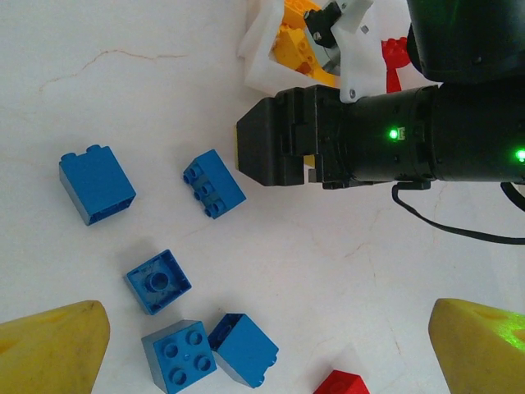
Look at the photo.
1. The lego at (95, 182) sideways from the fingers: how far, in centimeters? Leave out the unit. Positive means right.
-10.9
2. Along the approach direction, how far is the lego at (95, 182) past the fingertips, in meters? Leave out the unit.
0.117
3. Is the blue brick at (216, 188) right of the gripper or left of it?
left
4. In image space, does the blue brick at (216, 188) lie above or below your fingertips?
above
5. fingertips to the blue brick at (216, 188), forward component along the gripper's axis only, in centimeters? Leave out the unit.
15.4
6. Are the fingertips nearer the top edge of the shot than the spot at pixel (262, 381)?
yes
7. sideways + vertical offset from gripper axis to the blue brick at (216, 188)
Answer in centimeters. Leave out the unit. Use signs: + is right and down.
-3.8, 2.9
